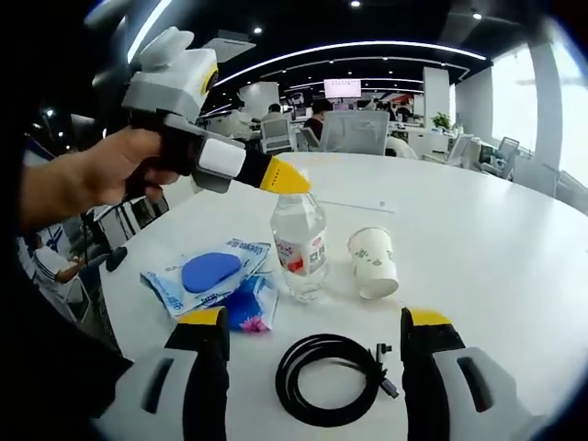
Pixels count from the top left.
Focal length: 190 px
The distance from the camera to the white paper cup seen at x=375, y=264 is 23.0 cm.
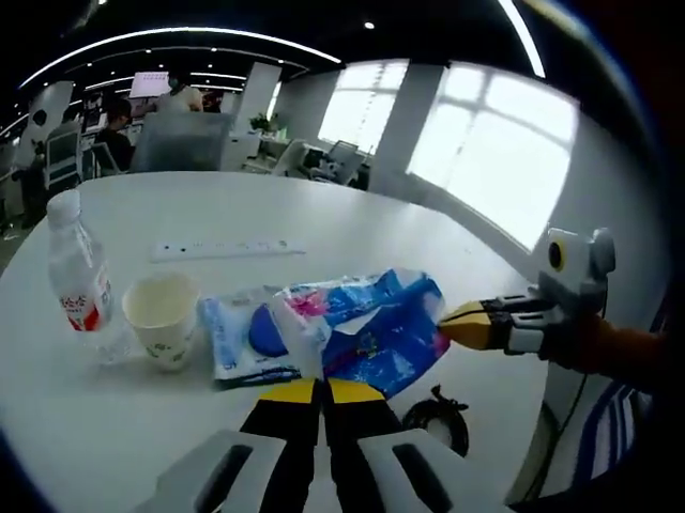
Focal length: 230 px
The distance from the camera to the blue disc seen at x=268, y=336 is 24.9 cm.
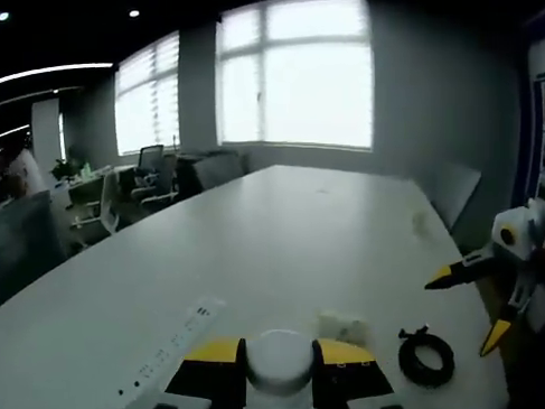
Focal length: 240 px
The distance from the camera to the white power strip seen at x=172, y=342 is 34.4 cm.
